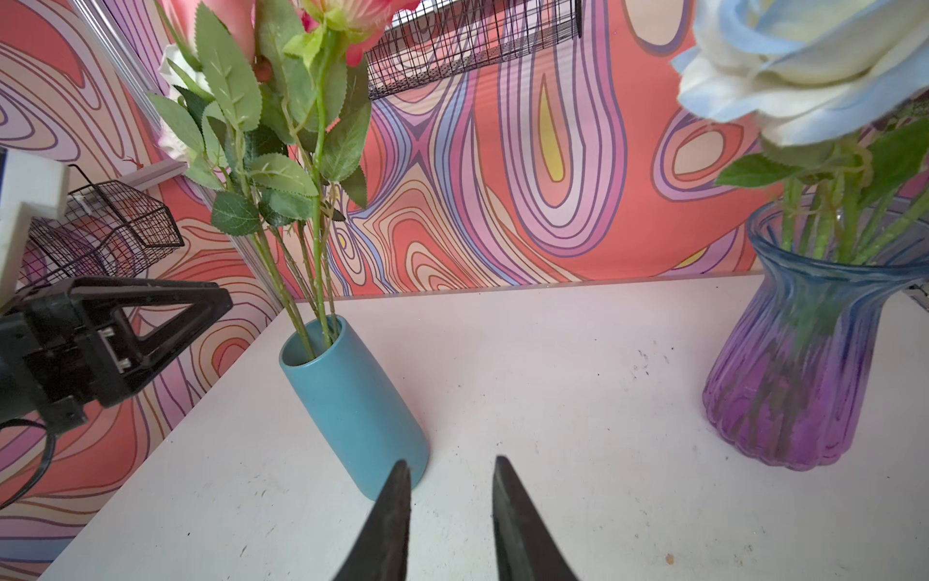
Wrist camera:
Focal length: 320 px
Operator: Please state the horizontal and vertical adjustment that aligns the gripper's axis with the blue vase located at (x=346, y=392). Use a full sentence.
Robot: To center the blue vase located at (x=346, y=392) on the tool axis, the gripper moves 3.6 in to the left and 5.2 in down.
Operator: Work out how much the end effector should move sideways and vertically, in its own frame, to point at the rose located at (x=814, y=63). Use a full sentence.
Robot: The in-plane displacement from the gripper axis to the rose located at (x=814, y=63) amounts to 4.3 in to the right and 3.9 in up.
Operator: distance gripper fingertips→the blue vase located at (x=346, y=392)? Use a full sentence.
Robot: The blue vase located at (x=346, y=392) lies roughly 9.3 in from the fingertips.
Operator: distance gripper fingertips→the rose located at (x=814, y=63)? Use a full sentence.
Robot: The rose located at (x=814, y=63) lies roughly 6.2 in from the fingertips.
